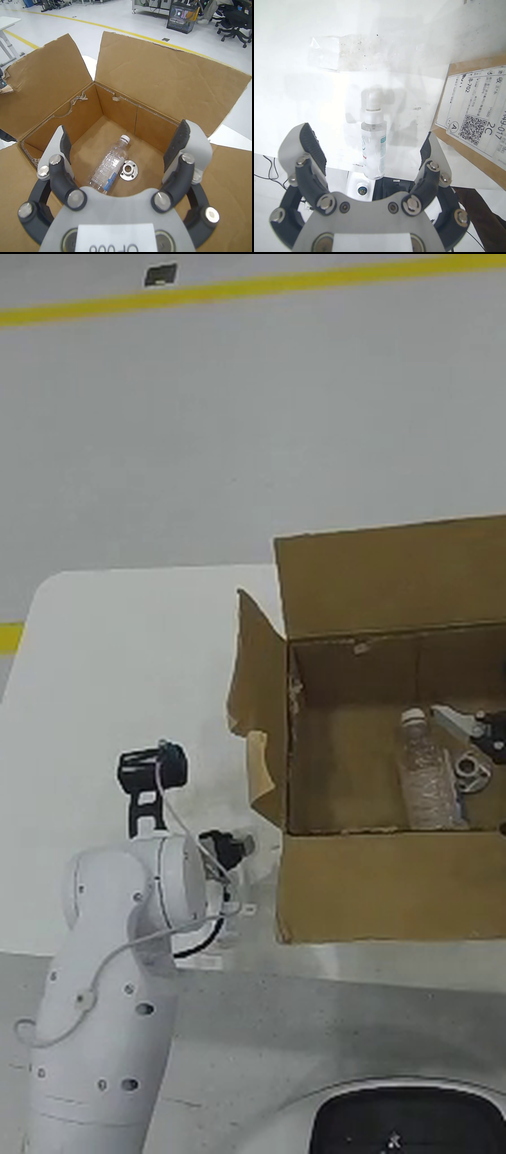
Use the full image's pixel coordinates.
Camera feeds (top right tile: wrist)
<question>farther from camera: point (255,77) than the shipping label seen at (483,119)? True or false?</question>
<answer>true</answer>
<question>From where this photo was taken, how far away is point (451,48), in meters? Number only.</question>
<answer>0.167</answer>
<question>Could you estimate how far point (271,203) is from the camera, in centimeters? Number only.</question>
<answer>98.2</answer>
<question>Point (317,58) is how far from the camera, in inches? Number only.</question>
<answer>6.1</answer>
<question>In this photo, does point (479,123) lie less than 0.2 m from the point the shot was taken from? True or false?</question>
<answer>true</answer>
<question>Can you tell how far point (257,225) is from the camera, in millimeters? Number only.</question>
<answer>1056</answer>
